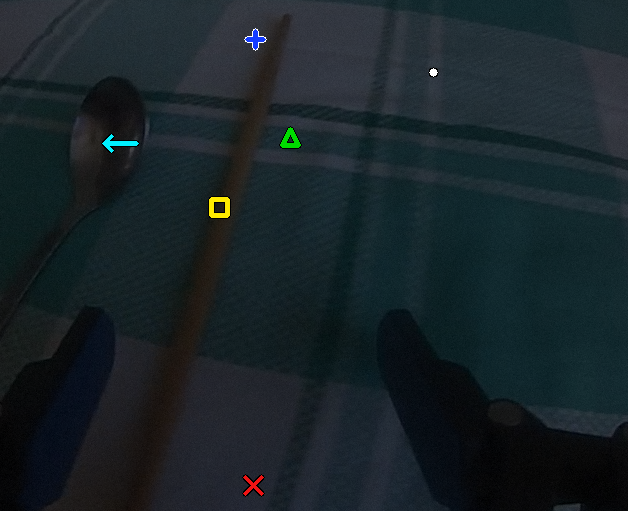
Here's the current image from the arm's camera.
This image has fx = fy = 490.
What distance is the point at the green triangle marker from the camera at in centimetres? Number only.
16.9
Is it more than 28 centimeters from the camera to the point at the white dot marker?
no
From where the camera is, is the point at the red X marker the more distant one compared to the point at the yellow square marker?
no
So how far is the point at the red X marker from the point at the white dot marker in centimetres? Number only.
16.3
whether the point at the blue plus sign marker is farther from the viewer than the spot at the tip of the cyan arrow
yes
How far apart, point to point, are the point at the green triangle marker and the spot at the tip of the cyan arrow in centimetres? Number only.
6.5
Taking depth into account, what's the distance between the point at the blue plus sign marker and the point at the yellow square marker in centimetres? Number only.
9.0
